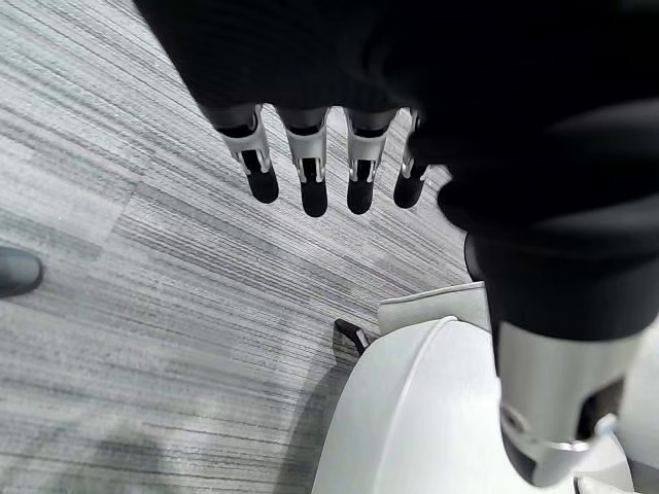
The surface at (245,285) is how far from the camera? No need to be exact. Approximately 58 centimetres.
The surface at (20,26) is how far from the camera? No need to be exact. Approximately 46 centimetres.
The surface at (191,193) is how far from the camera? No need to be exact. Approximately 56 centimetres.
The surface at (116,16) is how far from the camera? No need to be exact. Approximately 54 centimetres.
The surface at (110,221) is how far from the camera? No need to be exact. Approximately 49 centimetres.
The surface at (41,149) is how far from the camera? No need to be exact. Approximately 45 centimetres.
